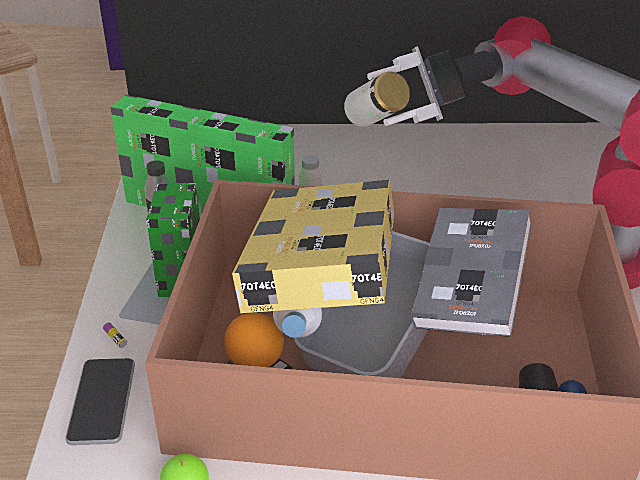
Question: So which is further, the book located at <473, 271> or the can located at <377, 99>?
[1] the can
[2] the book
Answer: [1] the can

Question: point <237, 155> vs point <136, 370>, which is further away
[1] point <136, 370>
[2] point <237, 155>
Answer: [2] point <237, 155>

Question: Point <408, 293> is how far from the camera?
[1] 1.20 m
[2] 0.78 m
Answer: [1] 1.20 m

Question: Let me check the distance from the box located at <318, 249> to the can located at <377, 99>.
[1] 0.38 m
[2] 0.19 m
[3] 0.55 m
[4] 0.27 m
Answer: [1] 0.38 m

